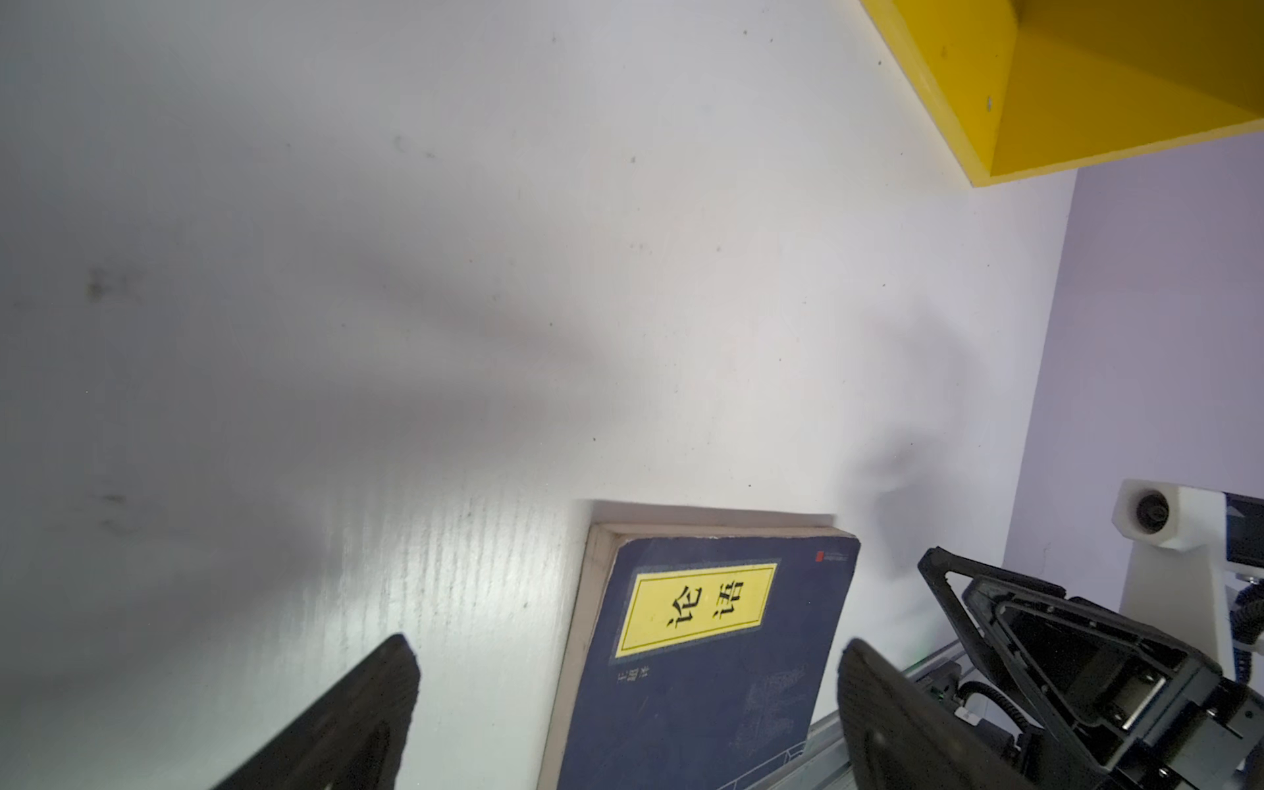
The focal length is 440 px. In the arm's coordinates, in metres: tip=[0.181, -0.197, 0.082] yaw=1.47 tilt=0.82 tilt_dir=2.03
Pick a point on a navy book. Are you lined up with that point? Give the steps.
Navy book: pixel (708, 610)
Going straight down, the gripper lands at: (498, 563)
Error right in the picture ≈ 0.089 m
Error up in the picture ≈ -0.040 m
Picture right, in the arm's axes = (cos(yaw), sin(yaw)) = (cos(1.47), sin(1.47)) = (0.101, 0.995)
Picture up, in the arm's axes = (-sin(yaw), cos(yaw)) = (-0.995, 0.101)
Move = error right × picture right + error up × picture up = 0.089 × (0.101, 0.995) + (-0.040) × (-0.995, 0.101) = (0.049, 0.085) m
Goal = tip + move = (0.181, -0.197) + (0.049, 0.085) = (0.230, -0.112) m
Length of the move = √(0.049² + 0.085²) = 0.098 m
Lined up (within 0.02 m)? 0.098 ≥ 0.02, so no
